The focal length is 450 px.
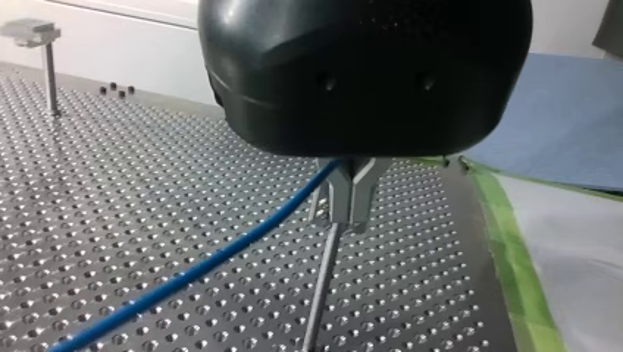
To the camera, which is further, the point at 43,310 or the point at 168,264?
the point at 168,264

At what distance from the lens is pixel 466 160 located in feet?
2.26

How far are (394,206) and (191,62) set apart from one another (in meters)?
0.82

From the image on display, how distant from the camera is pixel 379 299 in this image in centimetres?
36.5

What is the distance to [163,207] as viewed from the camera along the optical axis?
0.43m

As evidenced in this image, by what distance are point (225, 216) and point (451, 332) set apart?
228 millimetres

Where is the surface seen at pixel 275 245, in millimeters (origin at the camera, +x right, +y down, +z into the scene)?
(-37, 51, 405)

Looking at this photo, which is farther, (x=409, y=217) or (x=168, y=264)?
(x=409, y=217)

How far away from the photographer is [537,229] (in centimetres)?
53.1

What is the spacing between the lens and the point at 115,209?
1.364 ft

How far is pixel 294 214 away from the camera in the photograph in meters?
0.46

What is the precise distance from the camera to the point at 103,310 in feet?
1.01

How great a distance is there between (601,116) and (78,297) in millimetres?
924

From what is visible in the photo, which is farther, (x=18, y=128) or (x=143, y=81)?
(x=143, y=81)

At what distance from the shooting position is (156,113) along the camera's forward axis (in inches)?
25.09

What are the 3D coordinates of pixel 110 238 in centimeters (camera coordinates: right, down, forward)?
(-17.3, 4.1, 37.8)

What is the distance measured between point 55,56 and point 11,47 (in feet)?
0.47

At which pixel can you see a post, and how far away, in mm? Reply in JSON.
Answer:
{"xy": [322, 289], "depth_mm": 270}
